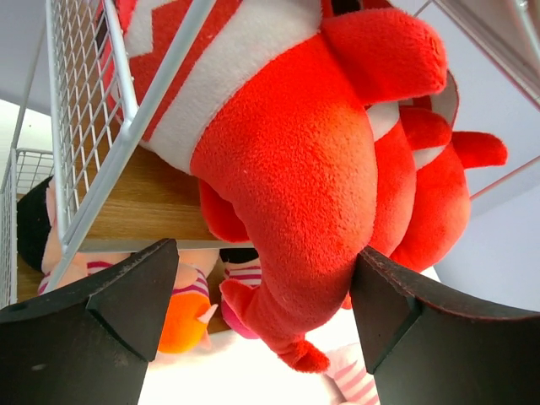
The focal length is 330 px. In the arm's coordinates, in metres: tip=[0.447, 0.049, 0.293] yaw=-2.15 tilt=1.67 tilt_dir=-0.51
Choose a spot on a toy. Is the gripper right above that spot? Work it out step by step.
Toy: pixel (261, 117)
Going straight down, the gripper lands at: (259, 243)
Gap right in the picture ~ -0.034 m
Gap up in the picture ~ 0.002 m
Picture right, in the arm's axes = (cos(yaw), sin(yaw)) = (cos(-2.15), sin(-2.15)) = (-0.547, -0.837)
Picture up, in the arm's axes = (-sin(yaw), cos(yaw)) = (0.837, -0.547)
Move = gap right * picture right + gap up * picture up = -0.034 * (-0.547, -0.837) + 0.002 * (0.837, -0.547) = (0.020, 0.027) m
Target = tip + move = (0.447, 0.049) + (0.020, 0.027) = (0.467, 0.076) m
Distance to move = sqrt(0.020**2 + 0.027**2) = 0.034 m
Lined up (within 0.02 m)? 0.034 >= 0.02, so no
